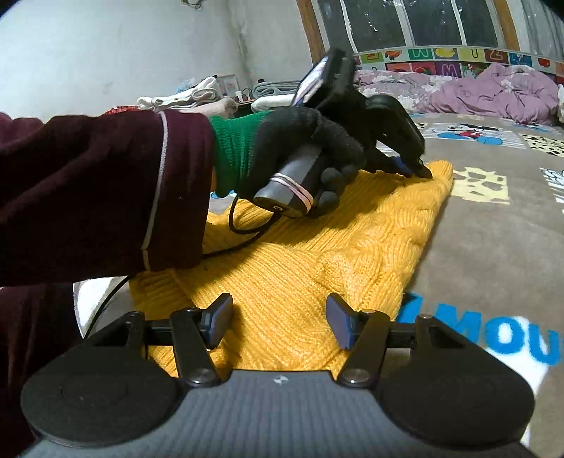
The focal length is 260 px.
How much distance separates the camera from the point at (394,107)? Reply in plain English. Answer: The camera depth at the point at (394,107) is 20.7 cm.
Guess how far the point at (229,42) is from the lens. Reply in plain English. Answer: The camera is separated from the point at (229,42) by 192.1 cm.
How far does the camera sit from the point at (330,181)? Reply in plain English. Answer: The estimated depth of the point at (330,181) from the camera is 20.9 cm.
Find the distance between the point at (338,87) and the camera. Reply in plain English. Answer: In camera coordinates, the point at (338,87) has a depth of 20.6 cm.
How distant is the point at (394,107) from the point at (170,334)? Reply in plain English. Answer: The 3D distance between the point at (170,334) and the point at (394,107) comes to 24.8 cm.
